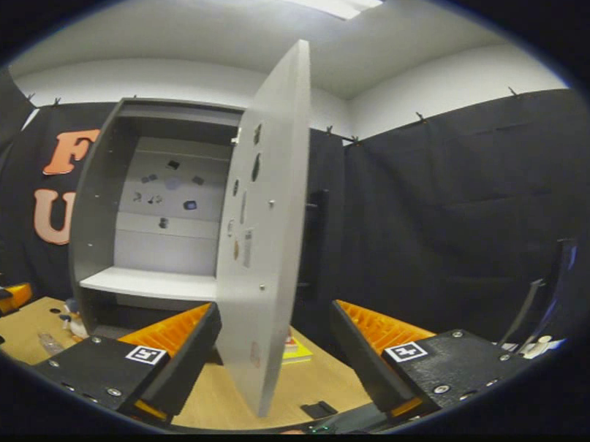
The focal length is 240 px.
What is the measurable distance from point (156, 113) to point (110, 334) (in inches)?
33.74

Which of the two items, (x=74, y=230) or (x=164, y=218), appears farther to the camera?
(x=164, y=218)

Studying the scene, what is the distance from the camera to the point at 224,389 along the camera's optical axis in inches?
17.12

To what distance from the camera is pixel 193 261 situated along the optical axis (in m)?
0.843

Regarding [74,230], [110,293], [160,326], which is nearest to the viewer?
[160,326]

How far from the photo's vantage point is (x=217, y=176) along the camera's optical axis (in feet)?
3.053

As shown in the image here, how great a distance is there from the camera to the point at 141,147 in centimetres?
79.2

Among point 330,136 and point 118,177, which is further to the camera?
point 330,136

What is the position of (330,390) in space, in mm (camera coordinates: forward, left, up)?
(486, -115, -539)

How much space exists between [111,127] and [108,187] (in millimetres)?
231

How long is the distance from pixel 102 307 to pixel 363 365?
890 millimetres

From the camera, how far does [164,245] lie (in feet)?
2.635

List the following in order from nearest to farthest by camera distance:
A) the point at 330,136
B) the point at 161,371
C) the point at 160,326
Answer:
the point at 161,371
the point at 160,326
the point at 330,136

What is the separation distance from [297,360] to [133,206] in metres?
0.893

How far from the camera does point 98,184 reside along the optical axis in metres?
0.501

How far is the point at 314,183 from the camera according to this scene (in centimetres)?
125.7

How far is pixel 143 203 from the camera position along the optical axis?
0.783 metres

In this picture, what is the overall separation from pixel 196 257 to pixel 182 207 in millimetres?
233

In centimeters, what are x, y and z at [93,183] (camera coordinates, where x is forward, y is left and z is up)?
(46.5, 56.3, 12.1)

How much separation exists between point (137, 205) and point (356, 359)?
949 mm

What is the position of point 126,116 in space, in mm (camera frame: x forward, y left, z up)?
(552, 550, 399)

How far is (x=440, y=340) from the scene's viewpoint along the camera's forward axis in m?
0.073
